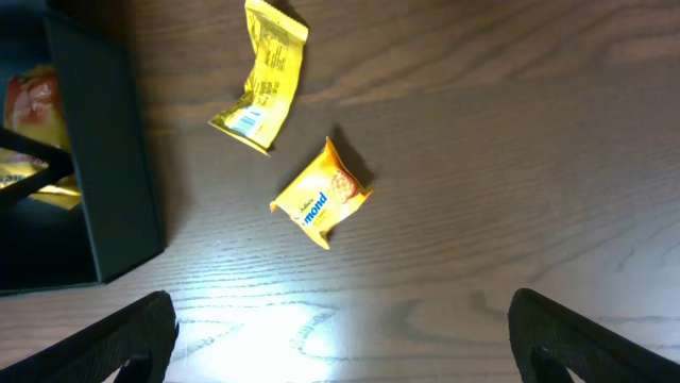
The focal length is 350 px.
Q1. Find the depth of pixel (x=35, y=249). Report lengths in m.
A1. 0.312 m

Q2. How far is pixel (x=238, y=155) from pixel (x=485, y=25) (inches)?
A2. 9.2 in

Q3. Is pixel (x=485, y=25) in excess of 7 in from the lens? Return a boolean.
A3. True

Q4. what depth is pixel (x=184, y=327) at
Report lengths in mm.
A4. 320 mm

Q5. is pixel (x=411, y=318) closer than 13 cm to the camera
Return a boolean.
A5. False

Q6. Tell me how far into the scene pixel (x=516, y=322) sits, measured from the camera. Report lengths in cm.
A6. 8.9 cm

